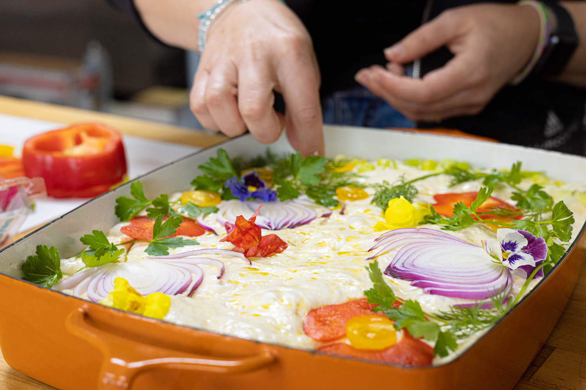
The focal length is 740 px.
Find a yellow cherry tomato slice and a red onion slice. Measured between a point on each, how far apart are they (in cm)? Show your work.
Yellow cherry tomato slice: at (371, 332), depth ≈ 39.9 cm
Red onion slice: at (443, 264), depth ≈ 45.4 cm
Offset in the image plane ≈ 5.9 cm
Depth offset = 45.4 − 39.9 = 5.5 cm
Distance = √(offset in the image plane² + depth offset²) = √(5.9² + 5.5²) = 8.1 cm
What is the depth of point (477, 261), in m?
0.454
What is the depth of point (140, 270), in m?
0.468
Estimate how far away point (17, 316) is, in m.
0.414
